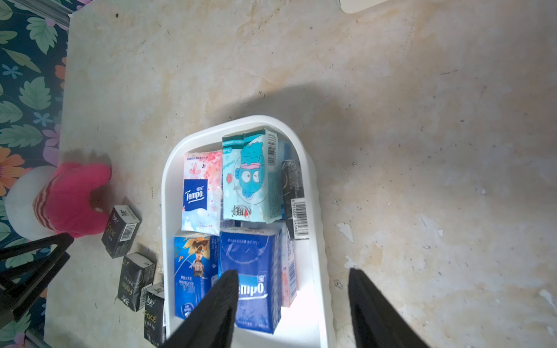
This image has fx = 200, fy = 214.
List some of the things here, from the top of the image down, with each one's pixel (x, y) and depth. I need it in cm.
blue tissue pack: [251, 188]; 16.1 cm
pink floral tissue pack: [202, 210]; 18.3 cm
blue tissue pack: [255, 254]; 15.9 cm
blue tissue pack: [196, 268]; 17.9 cm
white plastic bin: [308, 322]; 20.3 cm

